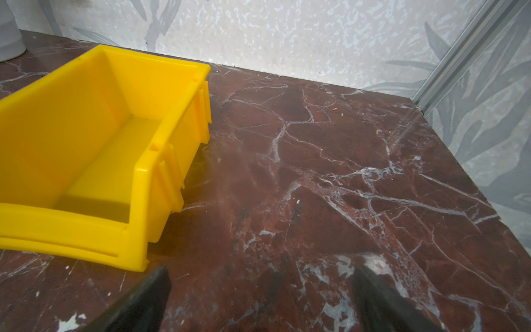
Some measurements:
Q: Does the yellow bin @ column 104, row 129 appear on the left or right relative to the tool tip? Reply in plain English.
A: The yellow bin @ column 104, row 129 lies to the gripper's left.
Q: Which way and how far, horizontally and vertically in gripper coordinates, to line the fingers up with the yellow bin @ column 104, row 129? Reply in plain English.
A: The gripper should go 17.4 centimeters to the left and 3.1 centimeters up.
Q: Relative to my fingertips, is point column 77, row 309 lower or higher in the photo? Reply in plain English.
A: Point column 77, row 309 is lower in the photo.
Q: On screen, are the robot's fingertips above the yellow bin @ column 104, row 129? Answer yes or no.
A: No.
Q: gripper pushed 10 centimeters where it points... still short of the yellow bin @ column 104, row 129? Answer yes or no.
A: Yes
